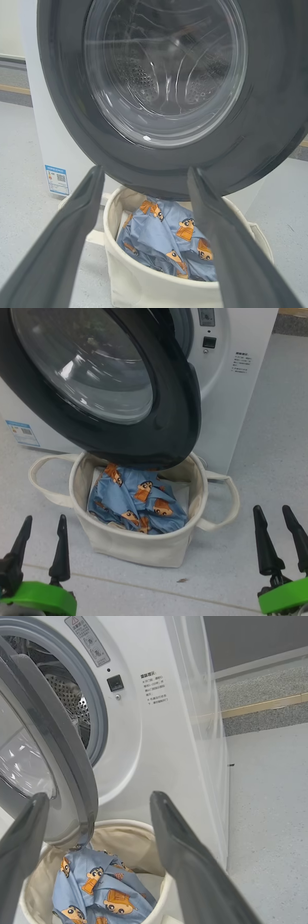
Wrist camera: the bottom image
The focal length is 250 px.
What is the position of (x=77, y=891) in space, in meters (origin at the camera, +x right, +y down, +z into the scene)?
(-0.132, 0.211, 0.424)

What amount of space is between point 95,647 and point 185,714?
0.556ft

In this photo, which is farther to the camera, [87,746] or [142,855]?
[142,855]

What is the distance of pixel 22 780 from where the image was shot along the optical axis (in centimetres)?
55.3

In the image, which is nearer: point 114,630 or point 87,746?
point 114,630

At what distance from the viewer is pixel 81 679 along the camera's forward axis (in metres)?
0.397

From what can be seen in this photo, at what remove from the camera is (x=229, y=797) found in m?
0.837

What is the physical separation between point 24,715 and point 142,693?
0.623 ft

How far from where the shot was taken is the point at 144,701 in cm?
38.7

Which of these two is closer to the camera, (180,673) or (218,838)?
(180,673)

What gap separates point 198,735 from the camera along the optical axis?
43.8 cm

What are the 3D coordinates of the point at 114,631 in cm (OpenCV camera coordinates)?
(-5.2, -18.6, 33.1)

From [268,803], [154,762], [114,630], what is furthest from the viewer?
[268,803]

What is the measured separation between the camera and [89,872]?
1.443 ft

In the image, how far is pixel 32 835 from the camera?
0.256 ft

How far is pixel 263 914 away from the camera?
54.5cm

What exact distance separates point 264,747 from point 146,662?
0.771m

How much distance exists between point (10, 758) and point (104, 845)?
29.8 cm

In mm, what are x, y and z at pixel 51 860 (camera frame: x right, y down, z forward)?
(-231, 209, 546)

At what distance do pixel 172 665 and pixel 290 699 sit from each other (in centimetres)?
80.8

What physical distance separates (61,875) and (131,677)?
365 mm

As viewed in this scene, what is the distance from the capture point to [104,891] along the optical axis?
0.420 m

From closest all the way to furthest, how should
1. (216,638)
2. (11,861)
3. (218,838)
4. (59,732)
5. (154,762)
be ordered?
1. (11,861)
2. (59,732)
3. (154,762)
4. (218,838)
5. (216,638)
